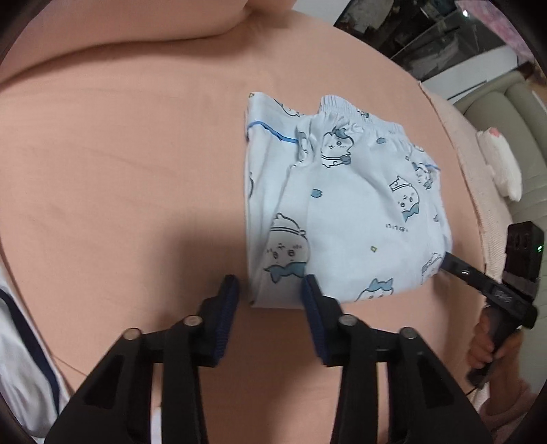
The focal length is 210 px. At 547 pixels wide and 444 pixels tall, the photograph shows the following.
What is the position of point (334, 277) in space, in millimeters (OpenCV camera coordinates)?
(41, 32, 130)

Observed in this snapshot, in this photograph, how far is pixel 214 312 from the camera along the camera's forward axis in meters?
0.080

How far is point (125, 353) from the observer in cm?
5.1

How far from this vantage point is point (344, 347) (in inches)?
2.60

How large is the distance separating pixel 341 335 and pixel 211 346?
0.048 meters

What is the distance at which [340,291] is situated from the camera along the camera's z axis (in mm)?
131

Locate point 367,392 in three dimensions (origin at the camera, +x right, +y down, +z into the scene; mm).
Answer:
(27, 46, 42)

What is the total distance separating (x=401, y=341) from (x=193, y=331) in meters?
0.078

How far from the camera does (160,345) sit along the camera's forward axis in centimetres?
6.1

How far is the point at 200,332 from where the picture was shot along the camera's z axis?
6.8 cm

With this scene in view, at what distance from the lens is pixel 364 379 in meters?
0.046

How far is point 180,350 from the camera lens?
0.056 m
